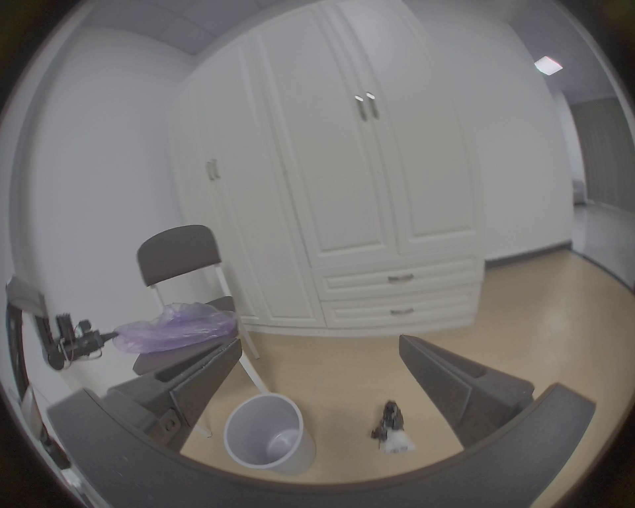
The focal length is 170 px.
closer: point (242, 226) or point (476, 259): Point (476, 259).
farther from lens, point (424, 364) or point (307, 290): Point (307, 290).
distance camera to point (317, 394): 60 centimeters.
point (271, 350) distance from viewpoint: 92 centimeters.
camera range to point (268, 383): 69 centimeters.
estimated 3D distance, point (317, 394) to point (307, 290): 48 centimeters.
